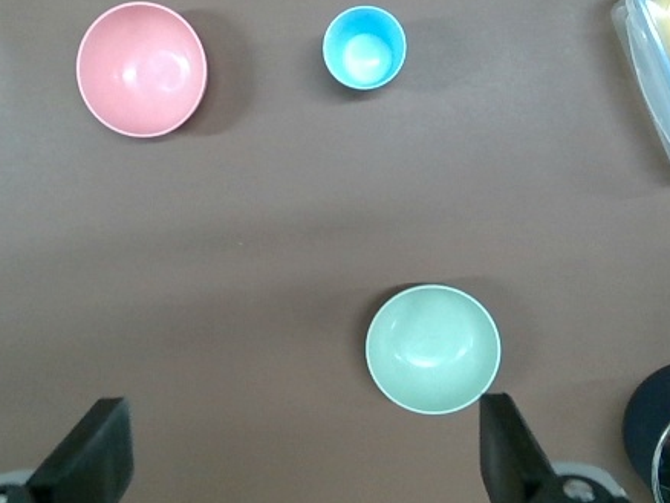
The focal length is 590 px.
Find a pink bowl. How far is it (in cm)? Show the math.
Location: (139, 68)
Endpoints: (142, 2), (142, 138)
Span in the image = 138 - 2 = 136 px
Real span ≈ 13.8 cm
Distance from the camera = focal length · real span / span in the image = 590 · 13.8 / 136 = 59.9 cm
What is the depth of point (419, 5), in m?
0.614
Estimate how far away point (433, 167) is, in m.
0.628
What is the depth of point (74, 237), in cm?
66.5
